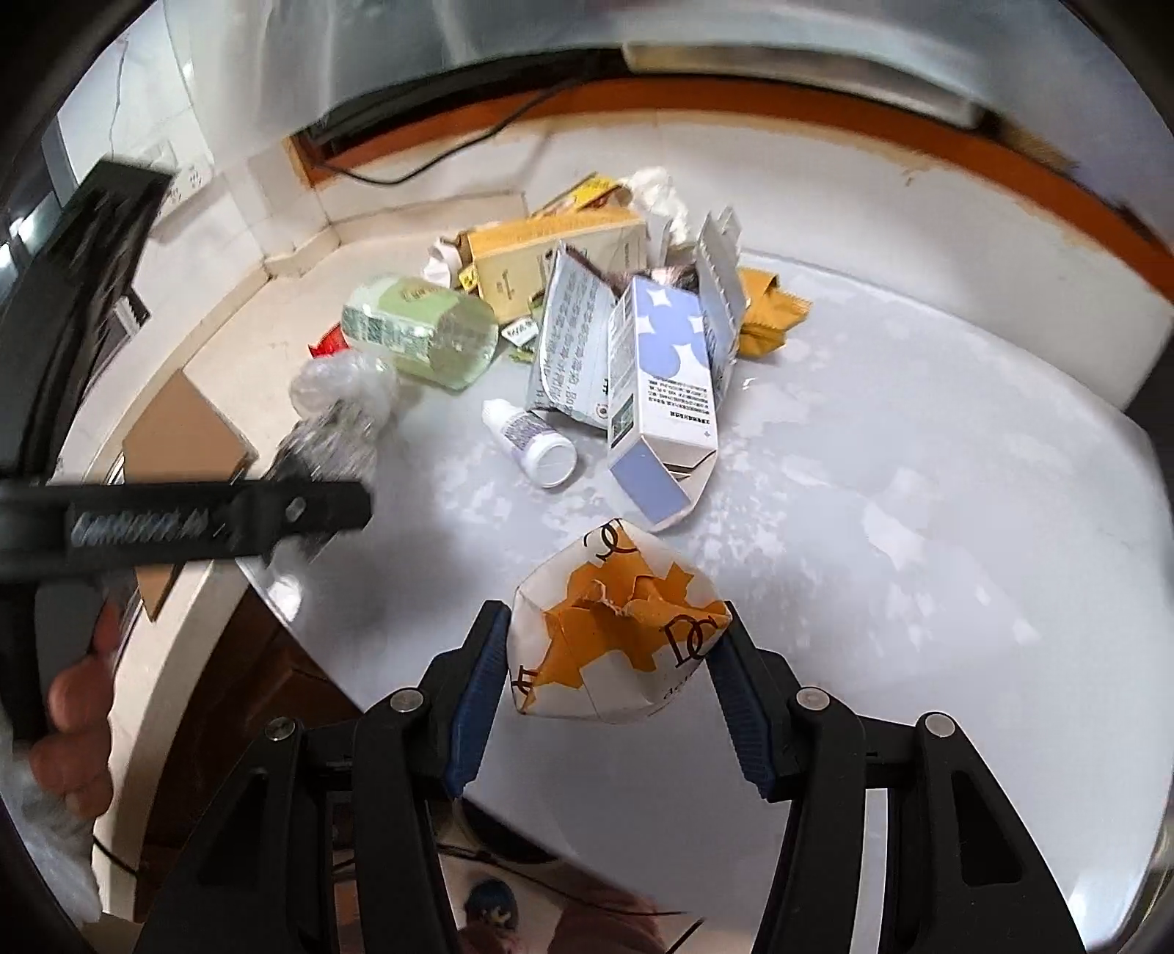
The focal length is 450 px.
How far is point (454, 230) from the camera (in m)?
0.459
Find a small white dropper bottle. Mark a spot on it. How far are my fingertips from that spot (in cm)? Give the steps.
Where the fingertips would meet: pixel (602, 626), depth ≈ 12.9 cm
Small white dropper bottle: pixel (533, 441), depth ≈ 20.6 cm
Forward = object depth − fingertip depth = 20.6 − 12.9 = 7.7 cm
Right of the fingertips ≈ -3.2 cm
Down from the fingertips ≈ -6.4 cm
Distance = √(forward² + right² + down²) = √(7.7² + (-3.2)² + (-6.4)²) = 10.5 cm
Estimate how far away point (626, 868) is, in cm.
13.1
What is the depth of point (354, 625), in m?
0.202
